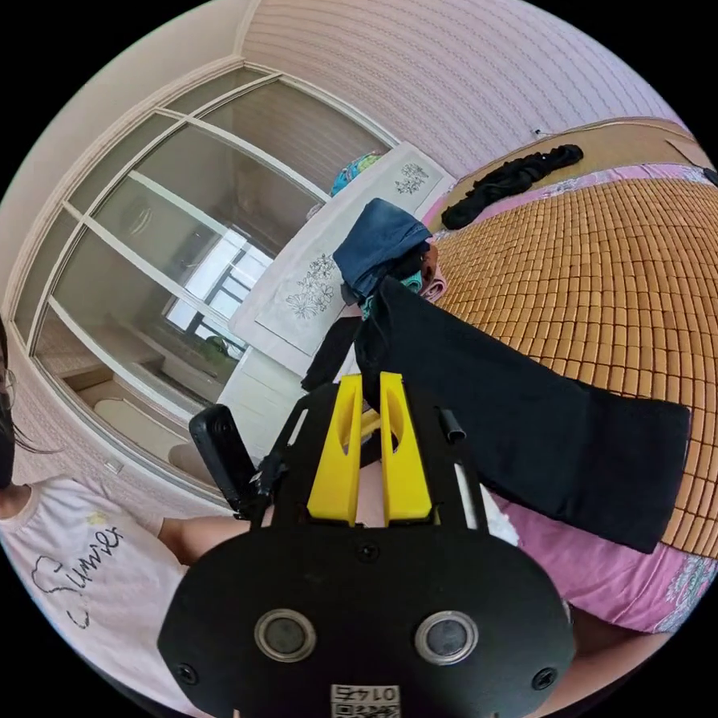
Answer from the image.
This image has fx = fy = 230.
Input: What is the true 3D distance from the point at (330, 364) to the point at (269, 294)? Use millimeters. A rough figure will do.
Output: 584 millimeters.
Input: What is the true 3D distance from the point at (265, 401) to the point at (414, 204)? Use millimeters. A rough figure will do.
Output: 1670 millimeters.
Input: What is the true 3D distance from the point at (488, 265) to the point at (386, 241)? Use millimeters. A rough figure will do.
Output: 333 millimeters.
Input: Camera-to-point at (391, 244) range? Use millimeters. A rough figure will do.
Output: 645 millimeters.
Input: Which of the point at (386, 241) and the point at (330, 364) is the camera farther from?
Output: The point at (330, 364).
